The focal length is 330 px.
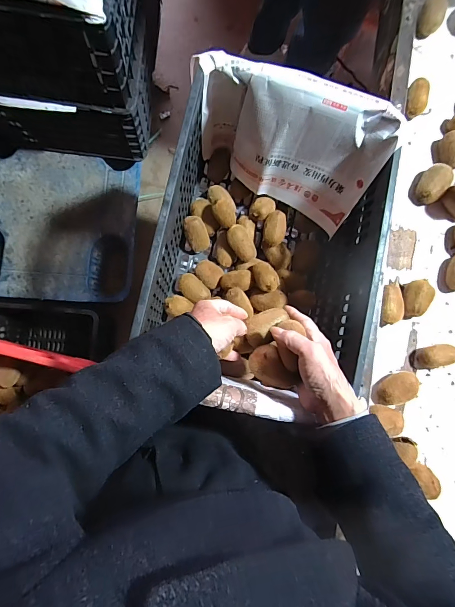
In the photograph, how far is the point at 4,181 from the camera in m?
1.202

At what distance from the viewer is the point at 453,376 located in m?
0.567

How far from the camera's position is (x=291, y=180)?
649 mm

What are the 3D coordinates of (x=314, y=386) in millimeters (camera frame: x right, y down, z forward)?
(107, 101, 402)

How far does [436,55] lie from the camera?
0.657 metres

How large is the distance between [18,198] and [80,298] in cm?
44.5

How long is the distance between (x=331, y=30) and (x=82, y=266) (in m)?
1.060

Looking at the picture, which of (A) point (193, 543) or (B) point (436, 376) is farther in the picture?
(B) point (436, 376)

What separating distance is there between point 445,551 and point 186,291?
531 mm

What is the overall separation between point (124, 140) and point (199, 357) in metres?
1.008

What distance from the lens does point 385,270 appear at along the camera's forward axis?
570 mm

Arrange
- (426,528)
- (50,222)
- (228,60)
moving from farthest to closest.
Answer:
(50,222)
(228,60)
(426,528)

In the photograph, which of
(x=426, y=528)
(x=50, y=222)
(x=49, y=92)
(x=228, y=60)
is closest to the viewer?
(x=426, y=528)

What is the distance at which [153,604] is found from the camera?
143mm

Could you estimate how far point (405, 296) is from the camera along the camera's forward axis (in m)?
0.552

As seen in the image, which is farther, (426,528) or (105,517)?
(105,517)

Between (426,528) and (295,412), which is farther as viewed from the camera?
(295,412)

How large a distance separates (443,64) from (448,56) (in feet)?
0.089

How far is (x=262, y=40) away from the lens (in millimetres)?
1375

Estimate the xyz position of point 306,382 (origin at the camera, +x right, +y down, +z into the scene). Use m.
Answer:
(0.099, 0.100, 0.413)

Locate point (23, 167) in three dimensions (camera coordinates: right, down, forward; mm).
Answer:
(-754, -500, 1212)

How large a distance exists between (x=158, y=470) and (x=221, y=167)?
598 millimetres

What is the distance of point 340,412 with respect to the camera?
395 mm
